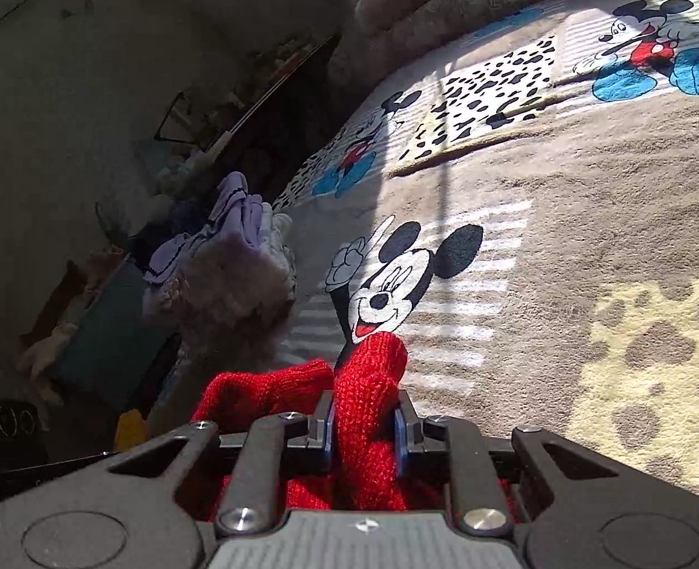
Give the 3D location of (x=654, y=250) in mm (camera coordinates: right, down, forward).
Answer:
(216, -27, 235)

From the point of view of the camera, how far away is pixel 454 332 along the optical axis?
0.330 m

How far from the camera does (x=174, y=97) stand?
1.714 metres

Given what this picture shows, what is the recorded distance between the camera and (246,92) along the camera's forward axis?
1807mm

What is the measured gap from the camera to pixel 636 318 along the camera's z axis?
22.2cm

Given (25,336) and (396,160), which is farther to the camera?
(25,336)

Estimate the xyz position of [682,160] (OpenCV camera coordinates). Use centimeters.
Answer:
(27.5, -10.7, 24.9)

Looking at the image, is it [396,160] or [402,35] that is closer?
[396,160]

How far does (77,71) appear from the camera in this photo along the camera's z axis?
1461 millimetres

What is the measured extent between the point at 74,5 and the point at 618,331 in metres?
2.490

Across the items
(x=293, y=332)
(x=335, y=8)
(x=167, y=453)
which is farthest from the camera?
(x=335, y=8)

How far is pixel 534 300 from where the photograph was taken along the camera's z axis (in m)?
0.292

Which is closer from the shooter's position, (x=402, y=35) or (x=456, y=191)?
(x=456, y=191)

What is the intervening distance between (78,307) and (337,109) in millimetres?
1209

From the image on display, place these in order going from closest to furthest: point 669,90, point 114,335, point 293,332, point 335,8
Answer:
point 669,90
point 293,332
point 114,335
point 335,8

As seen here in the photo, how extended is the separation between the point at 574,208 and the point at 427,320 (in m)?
0.166

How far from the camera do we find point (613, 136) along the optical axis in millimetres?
329

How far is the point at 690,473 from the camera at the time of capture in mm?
141

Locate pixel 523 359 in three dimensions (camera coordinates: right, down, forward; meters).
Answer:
(0.121, 0.052, 0.268)

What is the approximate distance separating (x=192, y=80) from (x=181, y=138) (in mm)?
330

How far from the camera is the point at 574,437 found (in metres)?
0.207

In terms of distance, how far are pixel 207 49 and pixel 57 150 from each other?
914 millimetres

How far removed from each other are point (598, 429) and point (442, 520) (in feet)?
0.656
